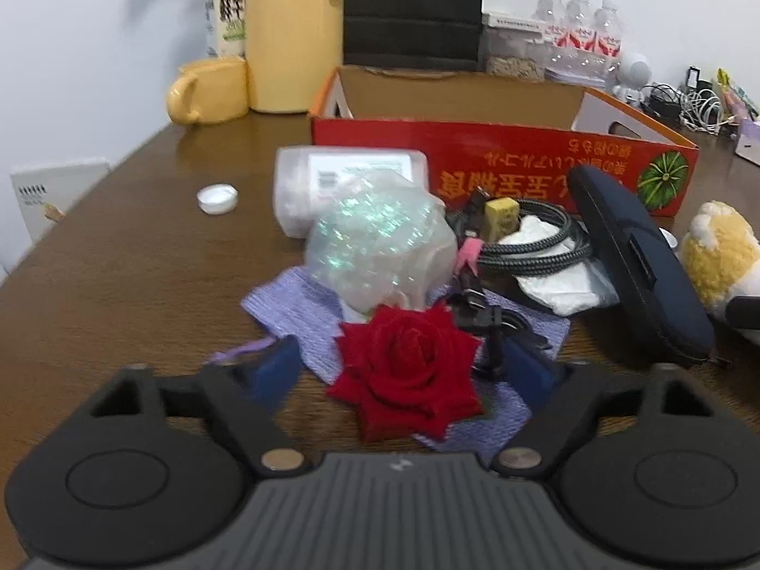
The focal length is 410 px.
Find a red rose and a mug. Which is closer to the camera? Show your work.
Red rose: pixel (406, 375), depth ≈ 13.7 cm
Mug: pixel (210, 92), depth ≈ 45.9 cm
Compare the depths: 13.7 < 45.9
Closer to the camera: red rose
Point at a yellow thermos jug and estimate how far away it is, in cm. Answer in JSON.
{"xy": [294, 4], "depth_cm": 43.7}
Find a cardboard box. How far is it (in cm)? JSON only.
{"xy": [500, 134], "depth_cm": 26.3}
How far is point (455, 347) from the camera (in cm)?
15.1
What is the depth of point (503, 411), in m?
0.154
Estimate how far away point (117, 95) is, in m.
0.696
